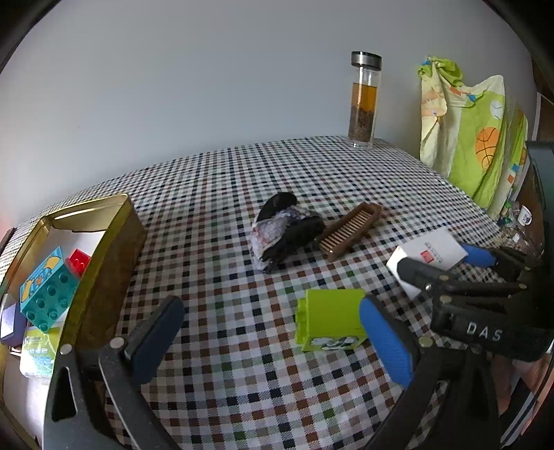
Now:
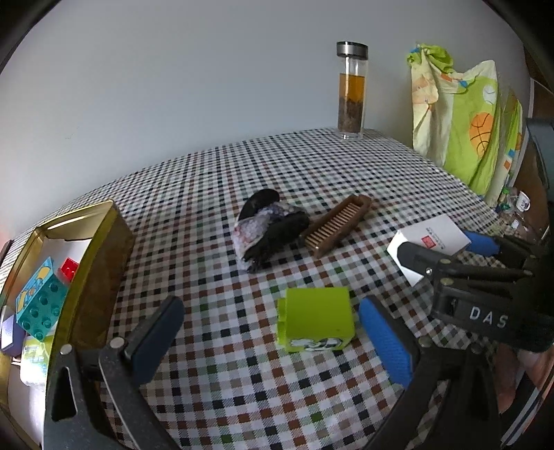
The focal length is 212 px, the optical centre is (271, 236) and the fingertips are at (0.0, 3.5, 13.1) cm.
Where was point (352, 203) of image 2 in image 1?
[363, 211]
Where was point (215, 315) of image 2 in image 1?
[231, 313]
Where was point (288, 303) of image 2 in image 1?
[309, 303]
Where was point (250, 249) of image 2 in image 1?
[268, 250]
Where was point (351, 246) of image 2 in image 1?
[362, 252]
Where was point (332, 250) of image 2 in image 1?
[345, 255]
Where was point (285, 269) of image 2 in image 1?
[299, 270]
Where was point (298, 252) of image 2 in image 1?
[312, 255]
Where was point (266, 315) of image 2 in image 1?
[281, 314]
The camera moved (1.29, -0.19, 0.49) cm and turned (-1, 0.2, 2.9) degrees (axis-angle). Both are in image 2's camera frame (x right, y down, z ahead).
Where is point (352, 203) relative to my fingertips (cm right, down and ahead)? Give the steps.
Same point in image 1: (363, 211)
Lens distortion: small
Corrected for the turn = (363, 211) rotated by (1, -0.2, -2.9) degrees = (361, 203)
Disparity in x = 361 - 352 = 9 px, too small to triangulate
Depth ~ 20.5 cm
Right of the camera ~ 8.3 cm
Down from the camera ~ -3.3 cm
From the fingertips = (right, down, depth) - fingertips = (8.3, -3.3, 20.5) - (0.0, 3.5, 13.1) = (8.3, -6.8, 7.4) cm
If I closed now, would that point be between the fingertips? no
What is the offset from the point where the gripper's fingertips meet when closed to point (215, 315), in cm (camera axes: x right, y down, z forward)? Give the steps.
Same point in image 1: (231, 313)
Lens distortion: too large to triangulate
Depth ~ 14.0 cm
Right of the camera ~ -4.0 cm
Down from the camera ~ 5.7 cm
From the fingertips = (right, down, depth) - fingertips = (-4.0, 5.7, 14.0) - (0.0, 3.5, 13.1) = (-4.0, 2.2, 0.9) cm
If I closed now, would that point be between the fingertips? no
